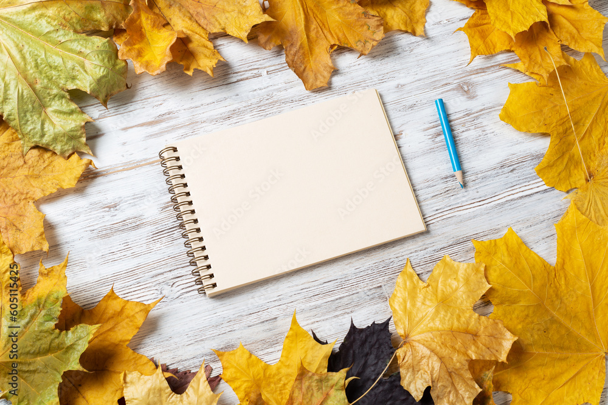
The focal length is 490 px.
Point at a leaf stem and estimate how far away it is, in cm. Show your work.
Position in the image: (569, 116)
Edges: (546, 47), (588, 181)
Size in pixels = sqrt((588 - 546)**2 + (181 - 47)**2) = 140 px
Actual size ~ 13.1 cm
Distance = focal length * actual size / size in pixels = 490 * 13.1 / 140 = 45.9 cm
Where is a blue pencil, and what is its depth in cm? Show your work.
Position in the image: (449, 141)
Edges: (438, 99), (462, 187)
Size in pixels = sqrt((462 - 438)**2 + (187 - 99)**2) = 91 px
Actual size ~ 8.7 cm
Distance = focal length * actual size / size in pixels = 490 * 8.7 / 91 = 46.8 cm
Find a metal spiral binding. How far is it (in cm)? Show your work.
Position in the image: (187, 218)
Edges: (166, 147), (205, 293)
Size in pixels = sqrt((205 - 166)**2 + (293 - 147)**2) = 151 px
Actual size ~ 13.8 cm
Distance = focal length * actual size / size in pixels = 490 * 13.8 / 151 = 44.8 cm
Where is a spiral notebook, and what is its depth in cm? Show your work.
Position in the image: (289, 190)
Edges: (179, 221), (402, 163)
Size in pixels = sqrt((402 - 179)**2 + (221 - 163)**2) = 230 px
Actual size ~ 21.3 cm
Distance = focal length * actual size / size in pixels = 490 * 21.3 / 230 = 45.4 cm
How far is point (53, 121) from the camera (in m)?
0.431
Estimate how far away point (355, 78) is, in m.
0.472
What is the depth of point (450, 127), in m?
0.471
